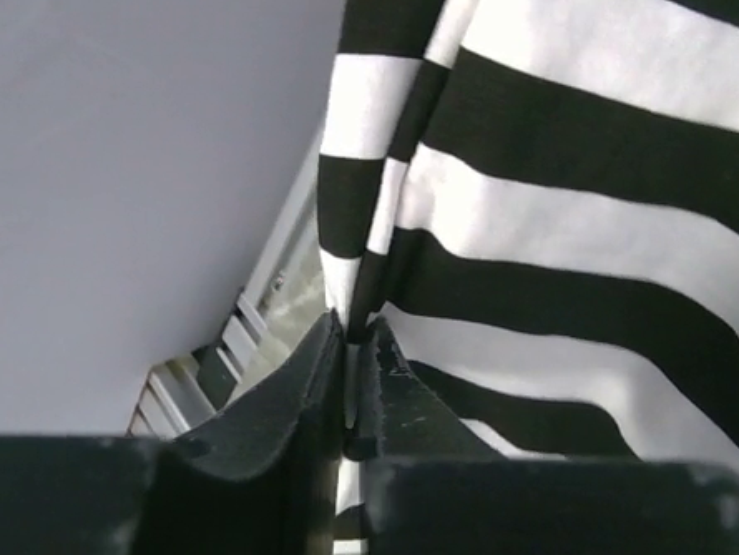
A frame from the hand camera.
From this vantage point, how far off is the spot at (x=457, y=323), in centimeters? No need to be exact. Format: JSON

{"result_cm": 15}

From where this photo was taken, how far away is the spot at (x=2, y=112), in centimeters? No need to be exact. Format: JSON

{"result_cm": 20}

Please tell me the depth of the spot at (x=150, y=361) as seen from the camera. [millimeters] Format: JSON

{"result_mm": 383}

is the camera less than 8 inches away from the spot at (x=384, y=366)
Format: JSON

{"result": true}

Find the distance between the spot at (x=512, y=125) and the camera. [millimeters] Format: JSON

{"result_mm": 133}

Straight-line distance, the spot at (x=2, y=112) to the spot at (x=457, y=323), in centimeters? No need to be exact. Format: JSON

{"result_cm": 16}

